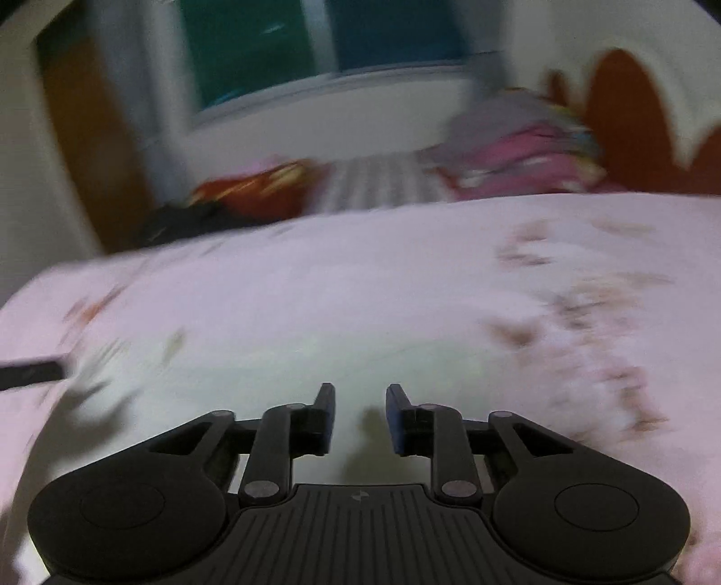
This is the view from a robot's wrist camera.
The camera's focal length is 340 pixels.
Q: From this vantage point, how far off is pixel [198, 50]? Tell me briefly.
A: Around 1279mm.
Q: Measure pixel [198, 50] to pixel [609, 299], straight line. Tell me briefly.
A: 2114mm or so.
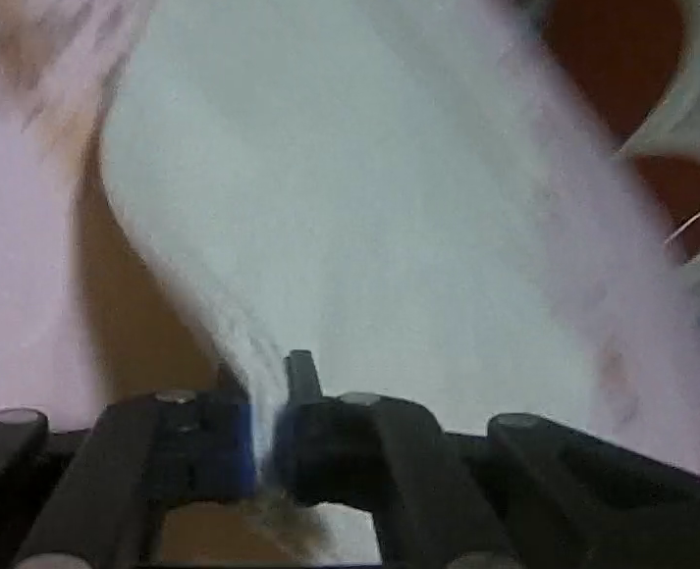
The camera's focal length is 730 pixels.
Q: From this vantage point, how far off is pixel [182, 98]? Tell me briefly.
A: Around 214mm.
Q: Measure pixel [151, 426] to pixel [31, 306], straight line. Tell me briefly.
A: 56mm or so.
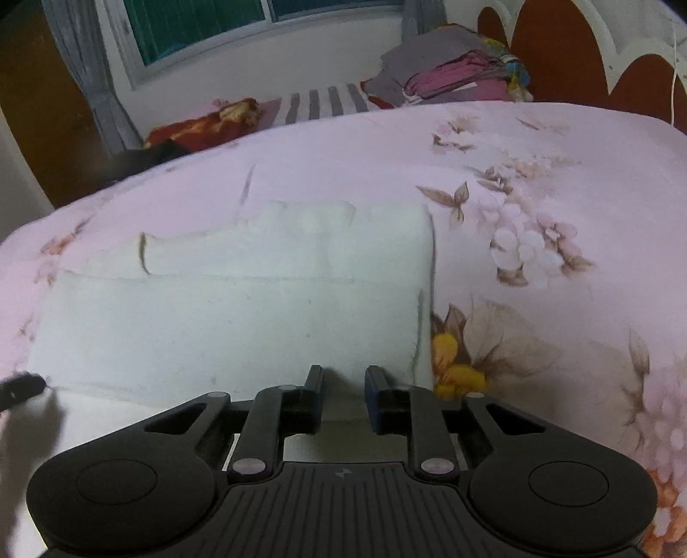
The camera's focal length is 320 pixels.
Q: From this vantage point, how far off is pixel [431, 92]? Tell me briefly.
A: Around 975mm.
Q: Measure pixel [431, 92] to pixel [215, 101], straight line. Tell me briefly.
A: 1214mm or so.
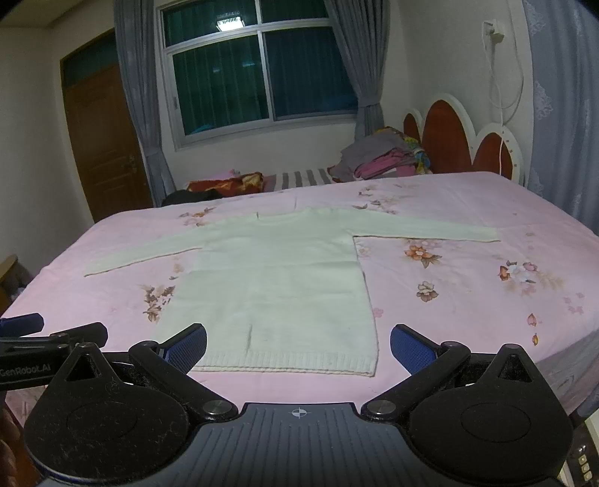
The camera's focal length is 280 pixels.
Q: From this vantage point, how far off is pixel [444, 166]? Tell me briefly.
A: Around 1574mm.
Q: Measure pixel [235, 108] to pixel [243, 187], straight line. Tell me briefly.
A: 933mm or so.
